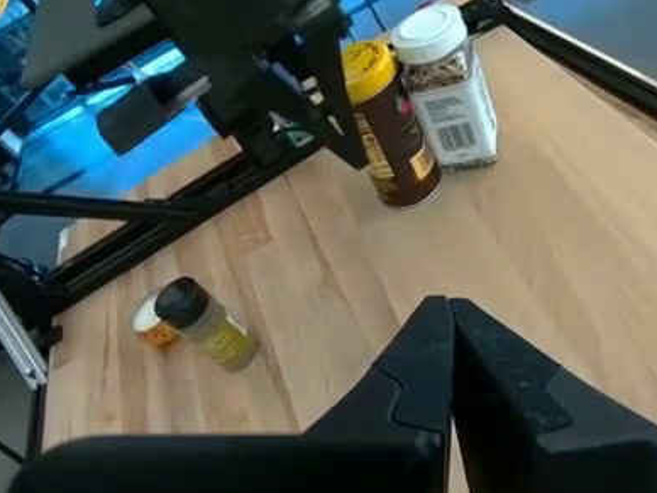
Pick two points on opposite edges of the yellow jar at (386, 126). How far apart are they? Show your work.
Real span ≈ 11.6 cm
Endpoints: (354, 42), (416, 203)
Apparent span = √((416 − 354)² + (203 − 42)²) = 173 px
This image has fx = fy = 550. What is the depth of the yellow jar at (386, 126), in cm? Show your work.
Depth = focal length × real span / apparent span = 550 × 11.6 / 173 = 36.9 cm
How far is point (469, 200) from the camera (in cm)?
37.4
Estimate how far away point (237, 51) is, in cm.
24.7
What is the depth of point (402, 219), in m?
0.39
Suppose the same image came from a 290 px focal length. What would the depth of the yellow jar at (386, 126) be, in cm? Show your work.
Depth = focal length × real span / apparent span = 290 × 11.6 / 173 = 19.4 cm
